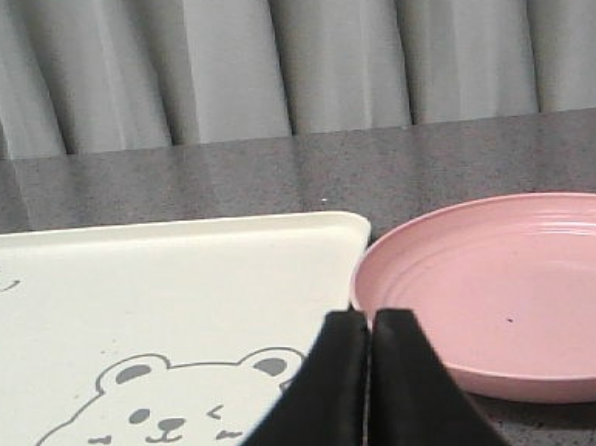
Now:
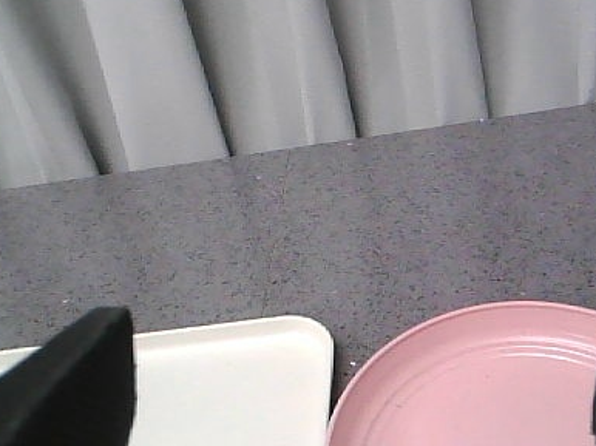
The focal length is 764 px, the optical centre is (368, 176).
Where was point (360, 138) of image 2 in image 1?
[415, 124]
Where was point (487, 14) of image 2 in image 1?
[540, 15]
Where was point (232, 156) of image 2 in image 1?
[294, 135]
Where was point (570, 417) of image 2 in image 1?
[592, 274]
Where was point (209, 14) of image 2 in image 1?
[287, 3]
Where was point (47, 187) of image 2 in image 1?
[126, 158]
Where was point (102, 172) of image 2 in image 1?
[176, 143]
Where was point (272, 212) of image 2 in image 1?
[327, 169]
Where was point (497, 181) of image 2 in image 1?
[542, 149]
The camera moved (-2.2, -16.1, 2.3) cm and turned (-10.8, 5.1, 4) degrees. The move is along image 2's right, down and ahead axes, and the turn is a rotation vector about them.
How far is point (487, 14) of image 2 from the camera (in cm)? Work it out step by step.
In image 1: (540, 15)
Lens distortion: small
Corrected for the turn = (540, 15) rotated by (10.8, -5.1, -4) degrees = (461, -150)
Parallax in y = -150 - 14 = -164 px
Pixels from centre = -150 - 176 = -326 px
Depth = (focal length * move down - pixels from centre * move ahead) / parallax = (764 * (-16.1) - (-326) * 2.3) / (-164) = (-12300.4 - (-749.8)) / (-164) = -11550.6 / (-164) = 70.4 cm
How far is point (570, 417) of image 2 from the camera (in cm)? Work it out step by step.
In image 1: (592, 274)
Lens distortion: small
Corrected for the turn = (592, 274) rotated by (10.8, -5.1, -4) degrees = (520, 116)
Parallax in y = 116 - 417 = -301 px
Pixels from centre = 116 - 176 = -60 px
Depth = (focal length * move down - pixels from centre * move ahead) / parallax = (764 * (-16.1) - (-60) * 2.3) / (-301) = (-12300.4 - (-138)) / (-301) = -12162.4 / (-301) = 40.4 cm
